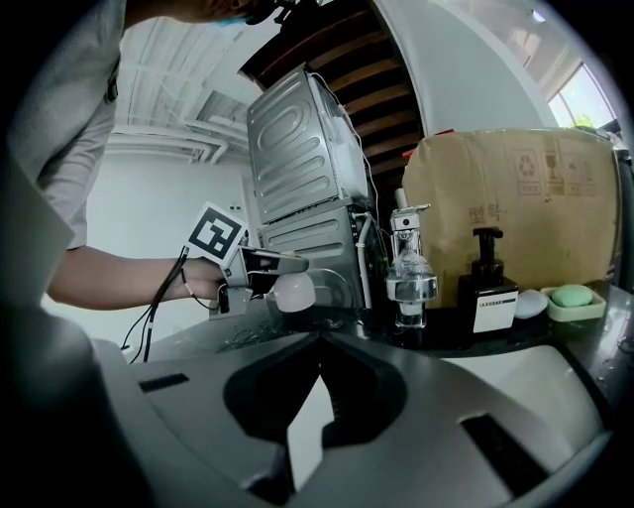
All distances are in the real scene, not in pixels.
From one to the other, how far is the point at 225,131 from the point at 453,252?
93.41 inches

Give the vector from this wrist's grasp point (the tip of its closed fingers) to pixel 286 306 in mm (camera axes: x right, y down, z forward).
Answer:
(-48, 34, 156)

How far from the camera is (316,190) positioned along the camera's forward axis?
57.7 cm

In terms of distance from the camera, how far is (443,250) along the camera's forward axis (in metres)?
0.200

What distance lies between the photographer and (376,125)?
1.180 m

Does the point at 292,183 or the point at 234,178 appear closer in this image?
the point at 292,183

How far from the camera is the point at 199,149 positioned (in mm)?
1438

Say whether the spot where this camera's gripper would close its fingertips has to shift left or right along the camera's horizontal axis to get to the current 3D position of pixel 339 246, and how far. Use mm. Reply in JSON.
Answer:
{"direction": "right", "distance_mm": 94}

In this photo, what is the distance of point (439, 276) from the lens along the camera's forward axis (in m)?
0.217

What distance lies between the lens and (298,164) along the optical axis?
23.28 inches

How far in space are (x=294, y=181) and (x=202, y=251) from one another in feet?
1.884

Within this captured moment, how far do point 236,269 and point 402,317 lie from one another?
0.814 ft

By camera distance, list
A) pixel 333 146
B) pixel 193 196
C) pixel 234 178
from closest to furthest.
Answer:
1. pixel 333 146
2. pixel 193 196
3. pixel 234 178

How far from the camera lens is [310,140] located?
541 mm

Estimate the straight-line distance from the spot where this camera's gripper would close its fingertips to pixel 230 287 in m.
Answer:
0.138

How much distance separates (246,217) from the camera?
87.17 inches

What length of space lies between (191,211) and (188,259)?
2.117m

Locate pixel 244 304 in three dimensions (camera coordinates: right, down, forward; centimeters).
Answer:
(-10.8, 6.8, 20.3)

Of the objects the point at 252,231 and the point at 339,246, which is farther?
the point at 252,231

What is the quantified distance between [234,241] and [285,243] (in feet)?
1.789

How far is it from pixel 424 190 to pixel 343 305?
1.716 ft

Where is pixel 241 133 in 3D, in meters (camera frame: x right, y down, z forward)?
(-0.977, -1.609, 1.464)

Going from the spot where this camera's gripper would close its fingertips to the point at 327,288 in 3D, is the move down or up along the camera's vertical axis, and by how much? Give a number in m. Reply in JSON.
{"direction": "down", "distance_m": 0.078}

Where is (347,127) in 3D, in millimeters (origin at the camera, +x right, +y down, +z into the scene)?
(143, -625, 570)

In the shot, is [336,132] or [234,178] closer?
[336,132]

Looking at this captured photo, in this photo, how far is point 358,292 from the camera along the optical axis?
575 millimetres

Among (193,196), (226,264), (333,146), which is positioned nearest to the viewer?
(226,264)
